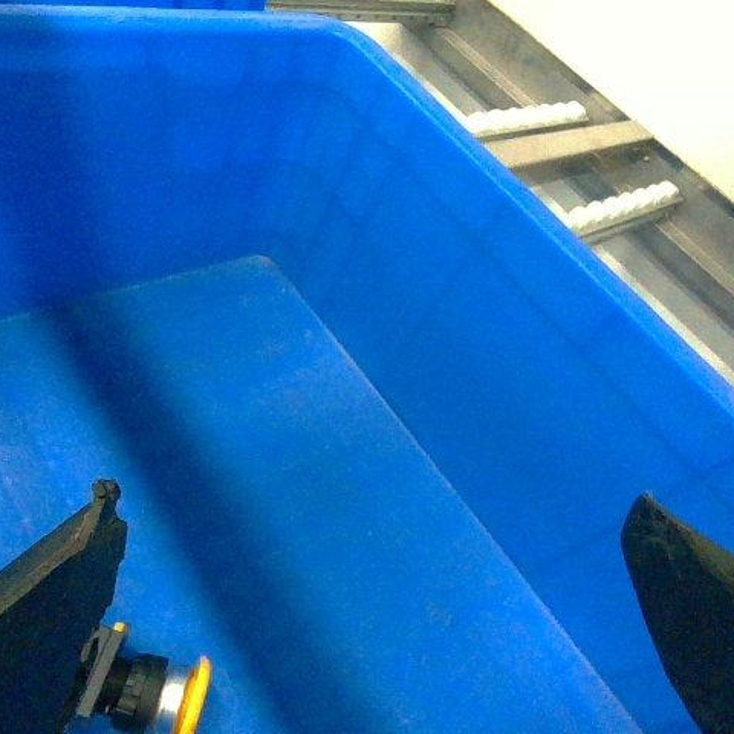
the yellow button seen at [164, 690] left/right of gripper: left
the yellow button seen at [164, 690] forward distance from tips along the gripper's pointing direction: 2.4 in
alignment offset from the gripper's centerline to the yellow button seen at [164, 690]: left: 2.7 in and down: 5.7 in
